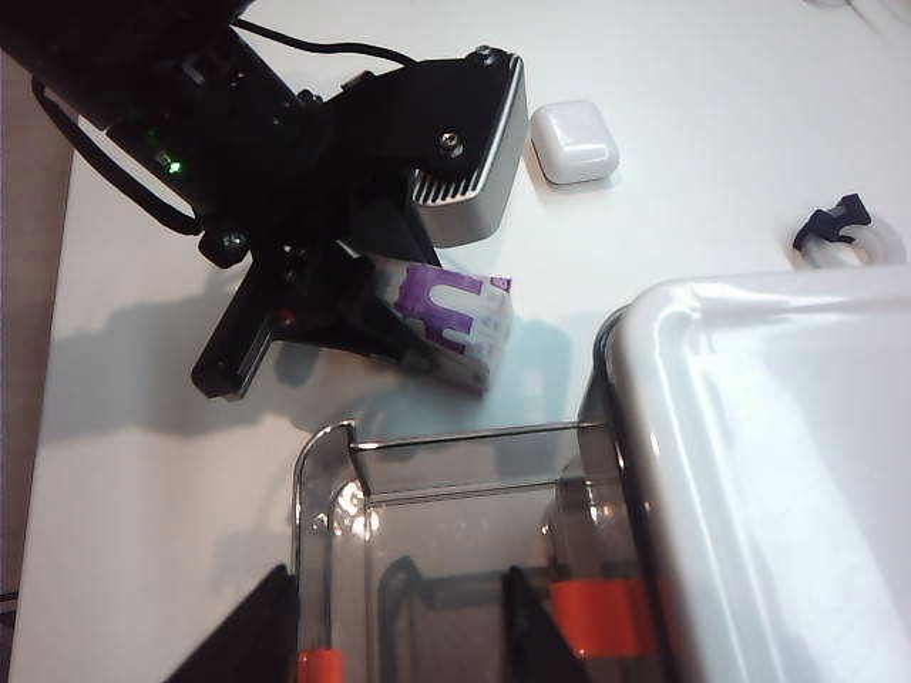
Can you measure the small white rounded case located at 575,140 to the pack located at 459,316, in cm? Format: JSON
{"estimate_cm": 16.1}
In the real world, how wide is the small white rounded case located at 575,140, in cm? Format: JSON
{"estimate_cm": 4.5}
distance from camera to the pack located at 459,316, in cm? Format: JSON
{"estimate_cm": 26.5}
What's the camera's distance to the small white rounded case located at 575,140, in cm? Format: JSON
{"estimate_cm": 36.9}
